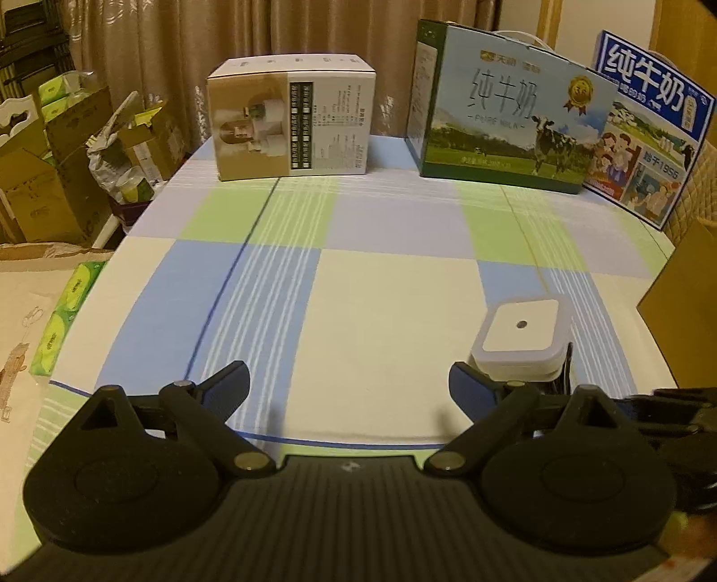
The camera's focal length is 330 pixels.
A straight line from the cloth @ column 381, row 291 to the white-and-tan carton @ column 291, row 118 would be 8.4 inches long.
The distance from the green milk box @ column 511, row 116 to the point at column 195, row 250 is 15.2 inches.
Between the point at column 374, row 182 and the cloth @ column 381, row 291, the one that lies farther from the camera is the point at column 374, row 182.
The camera sees the white-and-tan carton @ column 291, row 118 at a depth of 12.8 inches.
Given the point at column 195, row 250 and the green milk box @ column 511, row 116, the farther one from the lens is the green milk box @ column 511, row 116.
